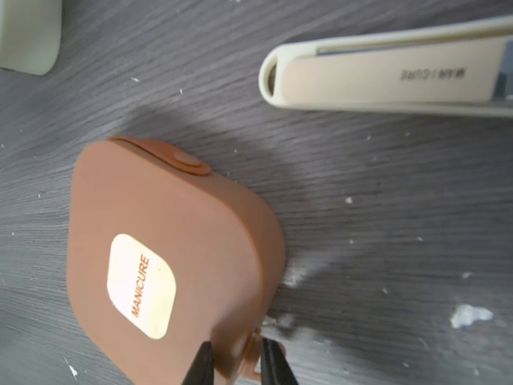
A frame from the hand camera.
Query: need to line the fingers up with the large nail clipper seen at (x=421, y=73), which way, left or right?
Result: Looks like right.
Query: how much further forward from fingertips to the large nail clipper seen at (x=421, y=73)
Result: Estimated 1.1 cm.
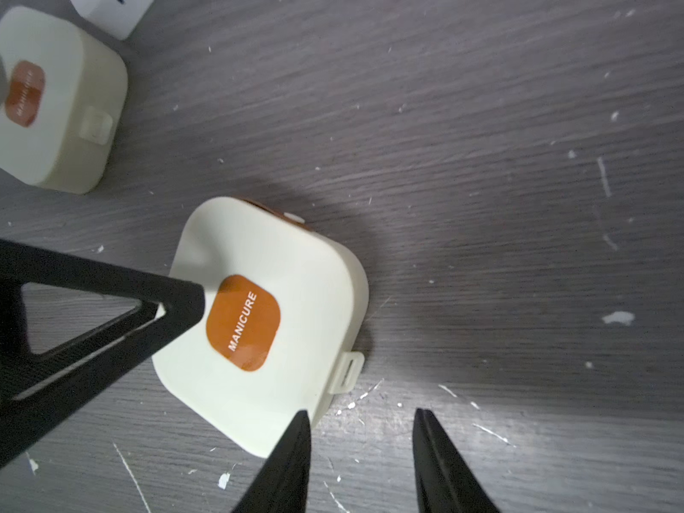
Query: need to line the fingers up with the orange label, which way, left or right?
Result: Looks like left.
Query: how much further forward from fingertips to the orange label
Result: Estimated 4.8 cm.
